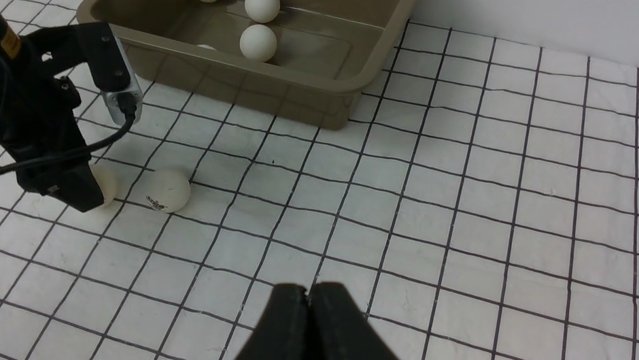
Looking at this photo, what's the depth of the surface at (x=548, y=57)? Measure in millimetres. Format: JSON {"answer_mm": 663}
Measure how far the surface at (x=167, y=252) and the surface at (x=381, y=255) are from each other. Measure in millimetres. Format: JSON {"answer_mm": 180}
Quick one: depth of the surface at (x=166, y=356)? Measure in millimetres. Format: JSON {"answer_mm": 464}
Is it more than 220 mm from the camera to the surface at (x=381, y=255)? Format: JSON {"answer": true}
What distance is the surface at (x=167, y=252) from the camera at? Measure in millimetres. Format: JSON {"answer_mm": 521}
